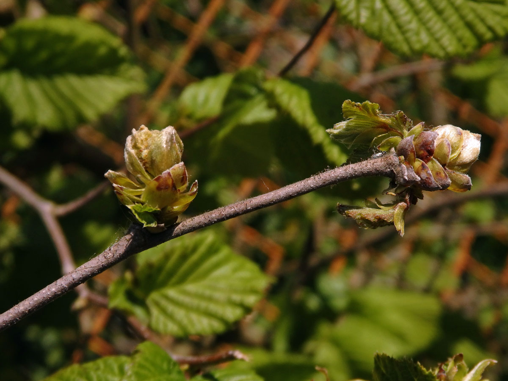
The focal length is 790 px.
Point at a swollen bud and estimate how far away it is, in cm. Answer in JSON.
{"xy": [154, 178], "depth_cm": 10.2}
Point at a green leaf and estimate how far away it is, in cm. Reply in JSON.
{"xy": [190, 287], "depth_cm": 15.0}
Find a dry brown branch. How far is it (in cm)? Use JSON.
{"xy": [310, 40], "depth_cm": 14.3}
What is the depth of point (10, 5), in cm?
19.3
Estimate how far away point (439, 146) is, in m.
0.101
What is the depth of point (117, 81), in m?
0.179
